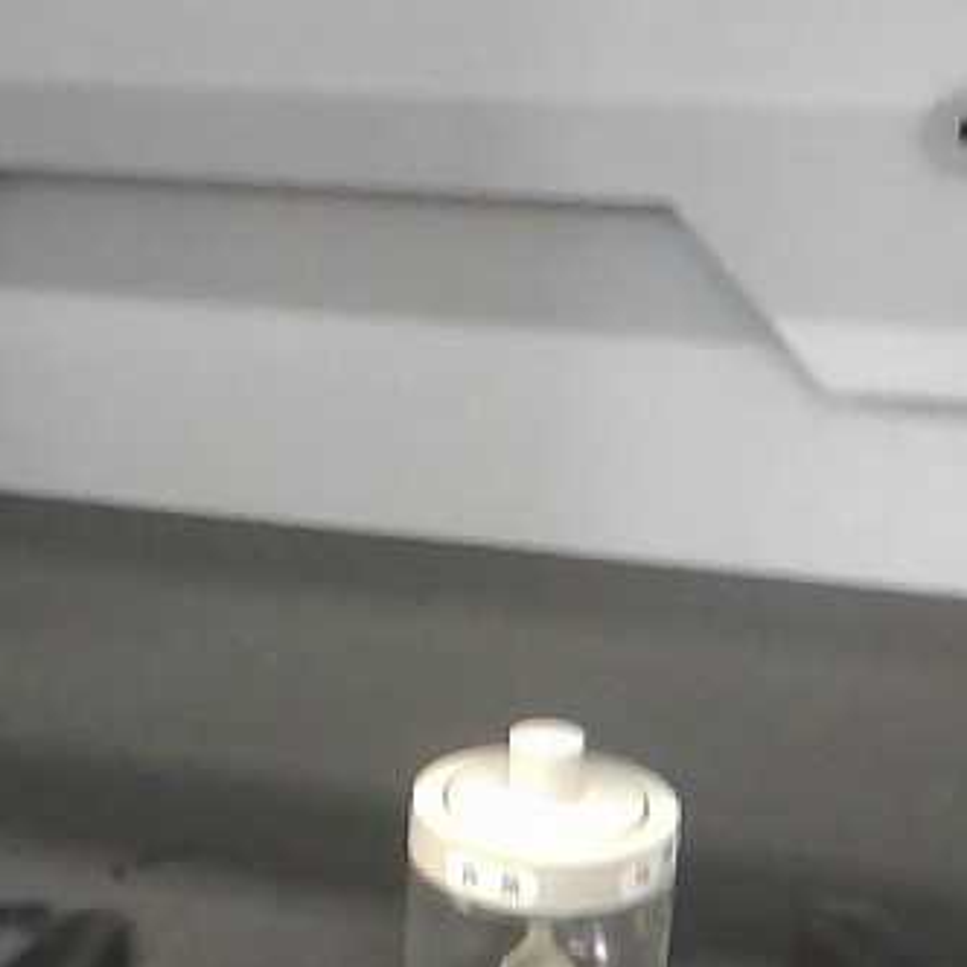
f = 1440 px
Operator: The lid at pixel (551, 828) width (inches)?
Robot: 3.1in
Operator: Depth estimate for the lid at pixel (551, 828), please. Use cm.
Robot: 41.0cm
